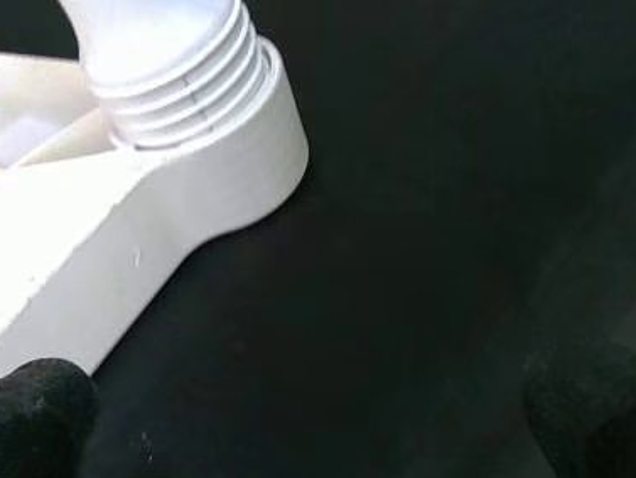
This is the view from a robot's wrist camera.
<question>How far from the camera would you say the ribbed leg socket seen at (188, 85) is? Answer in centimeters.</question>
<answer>about 20 cm</answer>
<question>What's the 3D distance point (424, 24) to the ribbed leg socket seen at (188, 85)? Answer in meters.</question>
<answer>about 0.14 m</answer>
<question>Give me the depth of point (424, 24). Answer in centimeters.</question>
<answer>about 30 cm</answer>
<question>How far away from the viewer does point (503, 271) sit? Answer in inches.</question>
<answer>about 8 in</answer>
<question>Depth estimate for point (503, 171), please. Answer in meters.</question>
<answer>about 0.24 m</answer>
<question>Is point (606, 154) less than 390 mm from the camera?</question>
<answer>yes</answer>
